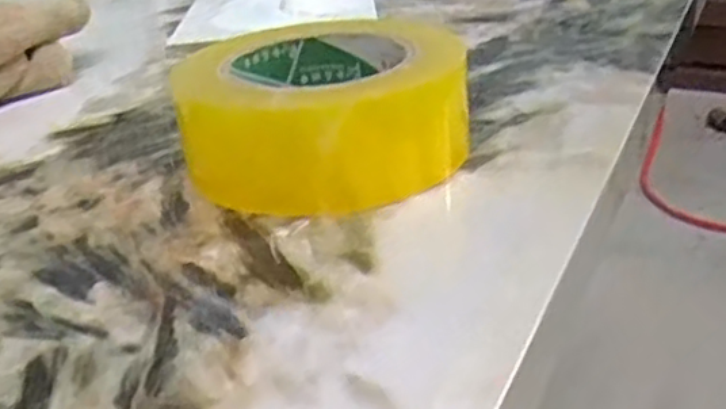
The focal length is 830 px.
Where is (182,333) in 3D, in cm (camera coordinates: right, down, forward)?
(-5.3, 3.8, 24.7)

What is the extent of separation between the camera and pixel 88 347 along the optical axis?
9.64 inches

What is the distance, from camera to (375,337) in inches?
9.33

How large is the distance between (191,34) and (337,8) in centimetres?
9.9

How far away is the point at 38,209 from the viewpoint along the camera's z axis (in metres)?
0.336

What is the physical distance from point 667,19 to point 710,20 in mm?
1917

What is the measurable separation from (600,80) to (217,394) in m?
0.269

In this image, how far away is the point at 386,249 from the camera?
278mm

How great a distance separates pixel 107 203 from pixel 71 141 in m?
0.084

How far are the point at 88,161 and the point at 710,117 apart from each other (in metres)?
2.219

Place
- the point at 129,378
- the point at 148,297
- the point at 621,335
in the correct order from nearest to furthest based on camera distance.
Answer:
the point at 129,378, the point at 148,297, the point at 621,335

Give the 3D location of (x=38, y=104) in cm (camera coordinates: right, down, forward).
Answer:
(-17.6, -5.4, 45.8)

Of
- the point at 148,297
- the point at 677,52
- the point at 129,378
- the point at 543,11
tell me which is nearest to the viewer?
the point at 129,378

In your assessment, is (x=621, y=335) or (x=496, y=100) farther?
(x=621, y=335)

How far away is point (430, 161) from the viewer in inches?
12.33

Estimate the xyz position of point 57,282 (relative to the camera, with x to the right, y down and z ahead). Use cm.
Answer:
(-10.1, 2.6, 28.1)

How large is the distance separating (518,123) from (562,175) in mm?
55

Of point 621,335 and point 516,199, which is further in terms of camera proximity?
point 621,335

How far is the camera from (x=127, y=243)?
0.992ft

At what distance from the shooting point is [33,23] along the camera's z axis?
46.5cm

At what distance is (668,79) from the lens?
239.4 cm

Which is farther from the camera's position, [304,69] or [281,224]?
[304,69]

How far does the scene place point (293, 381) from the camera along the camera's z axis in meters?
0.222
